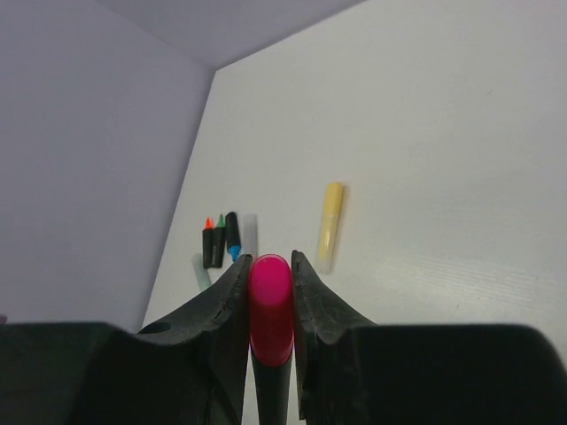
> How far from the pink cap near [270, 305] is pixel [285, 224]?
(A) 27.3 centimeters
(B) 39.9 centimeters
B
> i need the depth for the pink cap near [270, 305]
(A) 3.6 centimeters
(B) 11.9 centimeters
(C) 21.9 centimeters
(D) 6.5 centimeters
B
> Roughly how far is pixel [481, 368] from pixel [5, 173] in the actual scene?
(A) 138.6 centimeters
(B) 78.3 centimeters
B
